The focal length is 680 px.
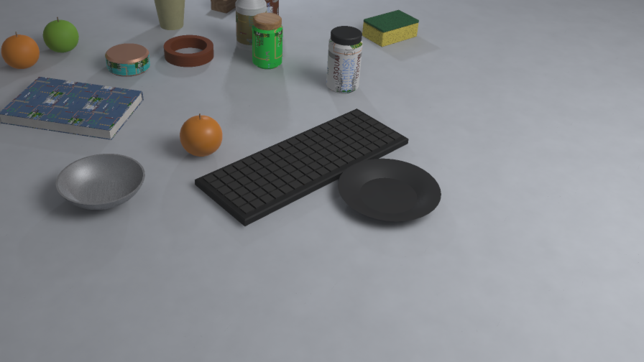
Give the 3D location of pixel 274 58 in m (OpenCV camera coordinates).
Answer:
(-0.096, -0.249, 1.392)

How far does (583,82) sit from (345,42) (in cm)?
53.0

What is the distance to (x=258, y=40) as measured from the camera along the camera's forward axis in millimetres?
1368

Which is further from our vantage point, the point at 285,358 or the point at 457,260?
the point at 457,260

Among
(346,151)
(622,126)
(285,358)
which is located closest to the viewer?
(285,358)

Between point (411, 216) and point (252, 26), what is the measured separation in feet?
1.88

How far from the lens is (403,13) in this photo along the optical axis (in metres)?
1.57

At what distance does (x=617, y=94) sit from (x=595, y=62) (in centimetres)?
14.1

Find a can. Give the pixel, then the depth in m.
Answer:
(127, 59), 1.335 m

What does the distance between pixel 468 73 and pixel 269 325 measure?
2.624ft

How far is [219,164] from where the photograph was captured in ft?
3.71

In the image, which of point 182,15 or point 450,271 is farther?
point 182,15

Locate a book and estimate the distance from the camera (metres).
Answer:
(72,108), 1.211 metres

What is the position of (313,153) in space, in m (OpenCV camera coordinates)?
(-0.015, -0.046, 1.144)

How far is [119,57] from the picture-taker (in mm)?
1340

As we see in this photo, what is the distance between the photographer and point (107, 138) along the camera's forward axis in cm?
117.4

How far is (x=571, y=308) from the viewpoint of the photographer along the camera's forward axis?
2.986ft

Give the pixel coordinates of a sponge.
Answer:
[390, 28]

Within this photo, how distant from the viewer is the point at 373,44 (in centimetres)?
152.6

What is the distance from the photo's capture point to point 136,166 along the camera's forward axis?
3.502ft

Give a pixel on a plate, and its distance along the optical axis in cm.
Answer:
(389, 189), 109.2 cm
